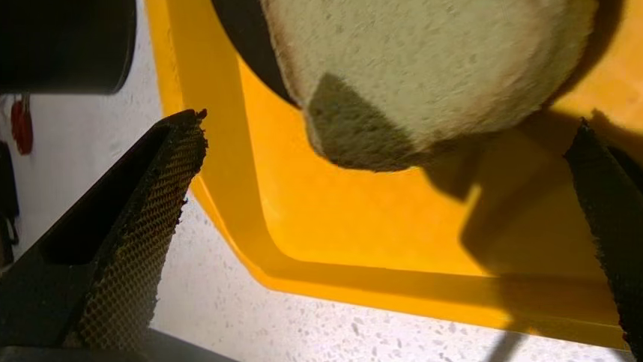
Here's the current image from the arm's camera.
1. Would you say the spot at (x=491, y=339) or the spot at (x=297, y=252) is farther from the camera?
the spot at (x=297, y=252)
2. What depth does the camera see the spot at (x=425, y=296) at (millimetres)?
about 165 mm
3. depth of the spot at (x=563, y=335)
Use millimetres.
about 129 mm
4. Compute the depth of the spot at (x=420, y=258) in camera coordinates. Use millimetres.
about 179 mm
